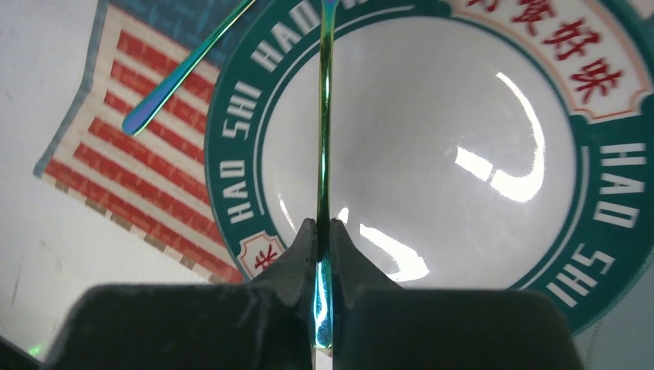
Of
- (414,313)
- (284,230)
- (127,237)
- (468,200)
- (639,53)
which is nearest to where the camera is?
(414,313)

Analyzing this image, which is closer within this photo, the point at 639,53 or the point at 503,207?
the point at 639,53

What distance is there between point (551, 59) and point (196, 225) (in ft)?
0.66

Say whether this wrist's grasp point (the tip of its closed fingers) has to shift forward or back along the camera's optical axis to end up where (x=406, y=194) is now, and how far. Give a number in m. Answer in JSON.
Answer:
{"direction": "forward", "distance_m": 0.021}

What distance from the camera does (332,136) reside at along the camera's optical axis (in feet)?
0.55

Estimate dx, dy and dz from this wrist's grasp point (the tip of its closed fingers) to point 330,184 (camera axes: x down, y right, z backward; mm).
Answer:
(-20, 3, -27)

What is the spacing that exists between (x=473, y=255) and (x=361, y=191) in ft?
0.21

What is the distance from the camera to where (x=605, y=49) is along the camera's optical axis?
0.12m

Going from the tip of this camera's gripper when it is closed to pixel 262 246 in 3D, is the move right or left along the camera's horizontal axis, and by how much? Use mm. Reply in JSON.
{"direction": "left", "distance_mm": 35}

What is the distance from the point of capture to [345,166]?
173 millimetres

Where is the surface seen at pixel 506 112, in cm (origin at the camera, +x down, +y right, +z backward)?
(-3.4, 8.0, -14.8)

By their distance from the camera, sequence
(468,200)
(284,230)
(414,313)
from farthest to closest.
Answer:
1. (284,230)
2. (468,200)
3. (414,313)

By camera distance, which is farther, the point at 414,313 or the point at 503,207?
the point at 503,207

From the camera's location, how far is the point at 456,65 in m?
0.15

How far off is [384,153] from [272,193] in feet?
0.21

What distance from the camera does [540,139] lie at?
5.75 inches

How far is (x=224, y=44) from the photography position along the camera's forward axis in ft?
0.56

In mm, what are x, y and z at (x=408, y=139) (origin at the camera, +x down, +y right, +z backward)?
(-23, 39, -162)

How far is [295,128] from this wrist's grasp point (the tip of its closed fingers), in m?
0.06

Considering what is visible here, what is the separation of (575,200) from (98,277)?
30.1 centimetres

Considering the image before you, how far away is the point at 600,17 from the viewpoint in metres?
0.12

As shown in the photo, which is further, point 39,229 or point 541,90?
point 39,229

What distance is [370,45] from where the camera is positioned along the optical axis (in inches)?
5.98

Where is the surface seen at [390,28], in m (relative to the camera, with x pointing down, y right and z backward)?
(-0.071, 0.028, -0.147)

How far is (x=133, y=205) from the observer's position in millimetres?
203

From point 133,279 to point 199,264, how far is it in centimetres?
6.9

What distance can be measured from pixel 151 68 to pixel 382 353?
20.1 centimetres
